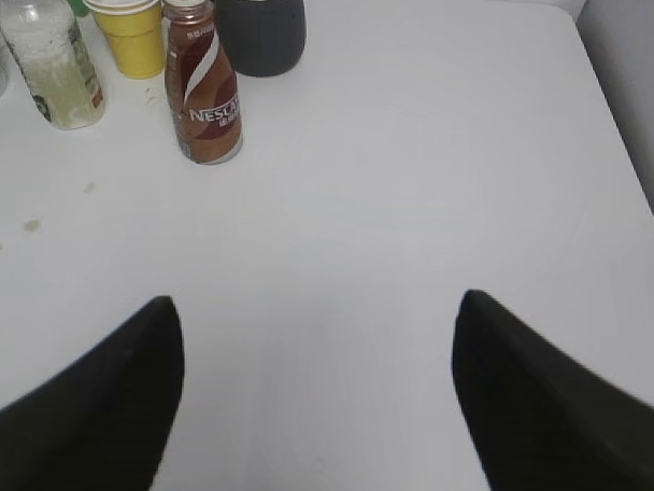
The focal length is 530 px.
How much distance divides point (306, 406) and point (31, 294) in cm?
20.9

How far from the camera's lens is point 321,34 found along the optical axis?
0.562m

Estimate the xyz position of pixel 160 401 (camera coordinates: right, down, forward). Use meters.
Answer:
(-0.033, 0.031, 0.106)

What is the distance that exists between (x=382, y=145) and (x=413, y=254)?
0.117m

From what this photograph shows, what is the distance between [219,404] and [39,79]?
29.4 cm

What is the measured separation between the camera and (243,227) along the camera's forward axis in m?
0.417

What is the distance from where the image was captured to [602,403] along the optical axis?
77mm

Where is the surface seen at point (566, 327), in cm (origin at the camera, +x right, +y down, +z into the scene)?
(17.1, 5.9, 38.2)

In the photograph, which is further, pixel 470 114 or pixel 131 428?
pixel 470 114

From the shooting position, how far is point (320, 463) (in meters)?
0.324

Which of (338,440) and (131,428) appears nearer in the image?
(131,428)

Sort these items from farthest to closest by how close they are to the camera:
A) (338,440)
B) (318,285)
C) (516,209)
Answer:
(516,209)
(318,285)
(338,440)

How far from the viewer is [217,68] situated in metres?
0.386

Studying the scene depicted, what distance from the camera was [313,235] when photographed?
0.416 m

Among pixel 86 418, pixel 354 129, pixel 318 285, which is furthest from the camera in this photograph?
pixel 354 129

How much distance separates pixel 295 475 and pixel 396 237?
18.8cm

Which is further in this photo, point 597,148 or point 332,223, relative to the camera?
point 597,148

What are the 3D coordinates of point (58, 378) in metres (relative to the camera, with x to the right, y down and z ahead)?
(-0.043, 0.021, 0.086)

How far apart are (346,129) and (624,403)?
0.427 metres

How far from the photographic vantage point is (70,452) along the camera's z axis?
0.070 meters

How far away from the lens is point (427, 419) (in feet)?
1.122

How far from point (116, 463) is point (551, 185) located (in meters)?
0.443

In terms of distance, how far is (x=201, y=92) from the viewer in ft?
1.277
